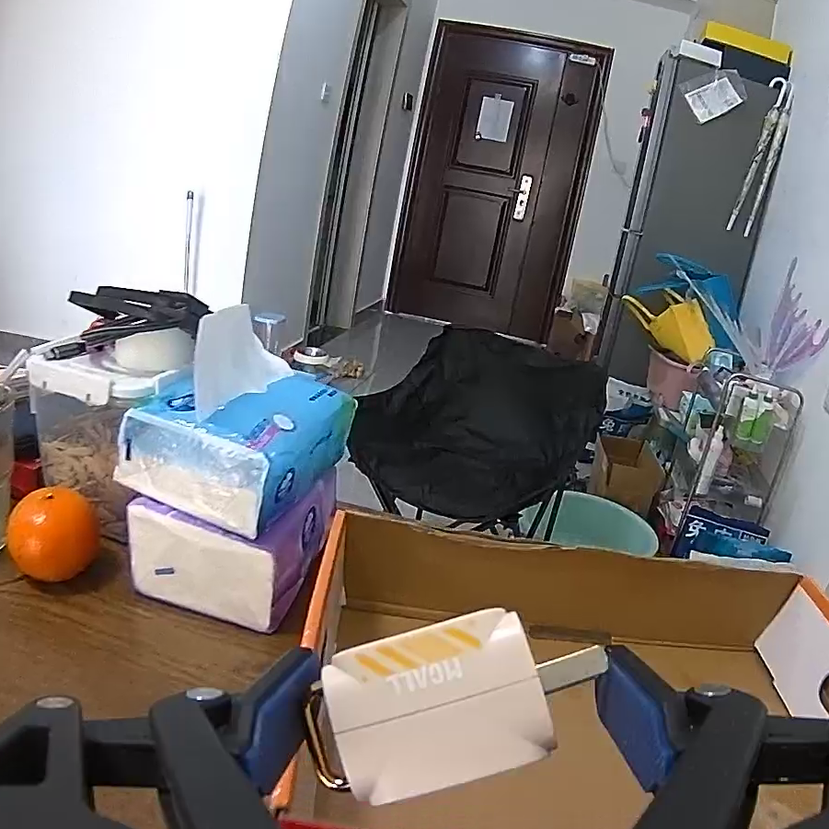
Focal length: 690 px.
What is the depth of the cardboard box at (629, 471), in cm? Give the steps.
True size ≈ 23.2 cm
Opposite edges: (596, 457), (661, 486)
Size in pixels = √((661 - 596)² + (486 - 457)²) = 71 px
Distance = focal length × true size / size in pixels = 690 × 23.2 / 71 = 225.5 cm
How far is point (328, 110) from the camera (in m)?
2.844
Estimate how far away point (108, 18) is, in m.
2.102
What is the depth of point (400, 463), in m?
1.542
